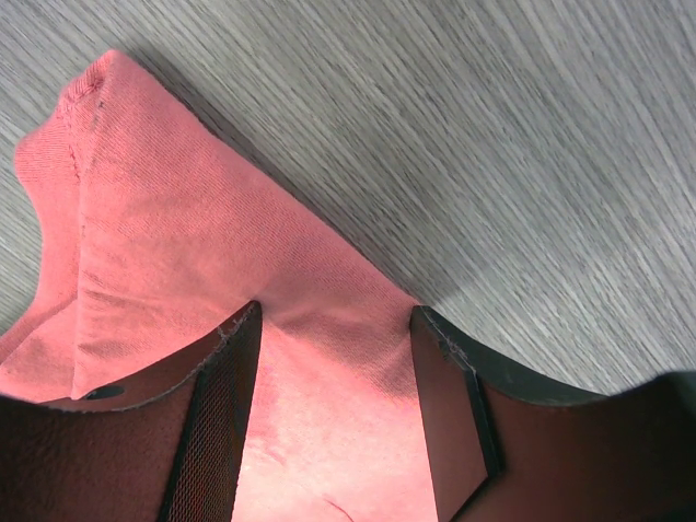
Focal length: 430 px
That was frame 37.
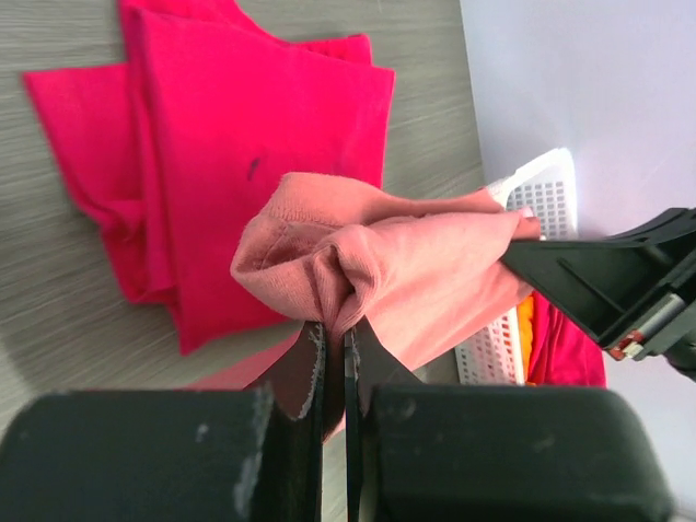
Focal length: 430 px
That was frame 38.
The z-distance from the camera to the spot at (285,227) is 13.1 centimeters.
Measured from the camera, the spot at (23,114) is 22.9 centimeters away.
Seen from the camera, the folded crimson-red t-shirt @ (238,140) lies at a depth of 29.9 centimeters.
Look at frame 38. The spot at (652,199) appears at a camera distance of 54.0 centimeters.
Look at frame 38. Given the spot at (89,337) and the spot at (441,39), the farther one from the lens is the spot at (441,39).
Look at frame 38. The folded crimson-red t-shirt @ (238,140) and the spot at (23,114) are 12.1 centimeters apart.
